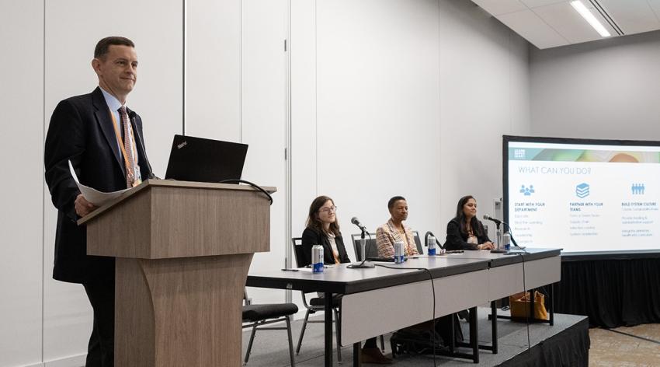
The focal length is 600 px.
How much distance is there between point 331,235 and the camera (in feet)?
14.8

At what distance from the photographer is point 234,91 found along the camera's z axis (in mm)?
4871

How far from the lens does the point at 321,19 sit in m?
5.72

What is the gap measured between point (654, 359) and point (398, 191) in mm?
2891

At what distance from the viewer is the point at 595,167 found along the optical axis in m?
7.23

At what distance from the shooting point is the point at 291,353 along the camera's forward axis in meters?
3.60

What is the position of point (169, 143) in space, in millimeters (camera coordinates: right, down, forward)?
(-1158, -289, 4328)

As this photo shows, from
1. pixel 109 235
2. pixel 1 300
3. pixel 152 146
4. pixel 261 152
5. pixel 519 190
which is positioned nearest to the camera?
pixel 109 235

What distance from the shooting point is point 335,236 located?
4.53 meters

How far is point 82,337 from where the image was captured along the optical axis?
3791mm

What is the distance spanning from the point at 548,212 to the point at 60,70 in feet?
18.1

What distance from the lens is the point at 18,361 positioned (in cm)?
344

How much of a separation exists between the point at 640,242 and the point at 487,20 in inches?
142

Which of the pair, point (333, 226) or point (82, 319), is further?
point (333, 226)

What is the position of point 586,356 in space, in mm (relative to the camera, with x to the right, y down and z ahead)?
(2109, 1420, 4926)

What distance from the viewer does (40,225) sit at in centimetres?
360

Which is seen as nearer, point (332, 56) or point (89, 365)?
point (89, 365)

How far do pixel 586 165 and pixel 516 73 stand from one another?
2475mm

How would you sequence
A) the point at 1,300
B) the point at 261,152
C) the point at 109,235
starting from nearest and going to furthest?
1. the point at 109,235
2. the point at 1,300
3. the point at 261,152

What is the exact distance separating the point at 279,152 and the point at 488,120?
4.16m

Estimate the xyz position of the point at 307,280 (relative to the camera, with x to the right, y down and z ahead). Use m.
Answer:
(-0.11, 0.45, 2.80)

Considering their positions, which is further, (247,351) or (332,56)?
(332,56)

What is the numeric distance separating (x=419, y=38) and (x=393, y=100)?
97 cm
